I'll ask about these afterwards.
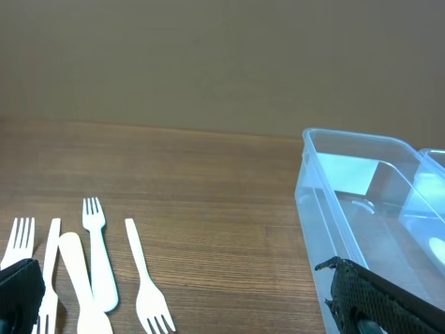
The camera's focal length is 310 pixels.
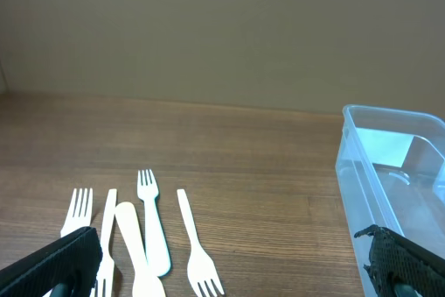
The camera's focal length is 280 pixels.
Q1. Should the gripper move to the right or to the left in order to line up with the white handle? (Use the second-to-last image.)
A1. left

